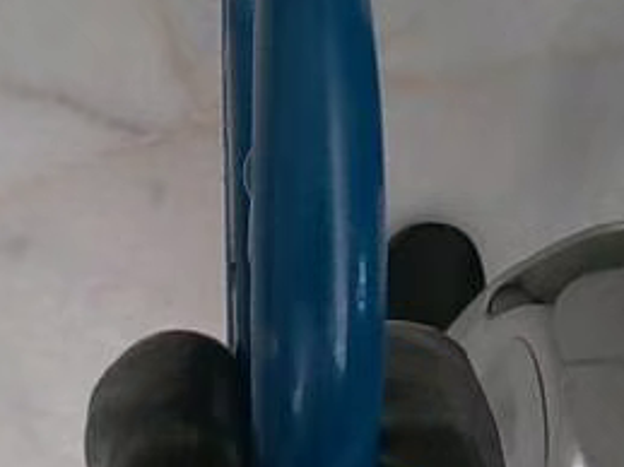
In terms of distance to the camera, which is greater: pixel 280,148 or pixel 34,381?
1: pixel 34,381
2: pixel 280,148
1
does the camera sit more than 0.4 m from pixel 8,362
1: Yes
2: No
1
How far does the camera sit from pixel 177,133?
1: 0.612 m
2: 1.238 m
1
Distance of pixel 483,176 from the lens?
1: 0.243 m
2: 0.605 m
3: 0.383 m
2
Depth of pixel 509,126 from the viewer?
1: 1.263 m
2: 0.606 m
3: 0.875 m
2
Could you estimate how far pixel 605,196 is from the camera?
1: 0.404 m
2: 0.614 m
2
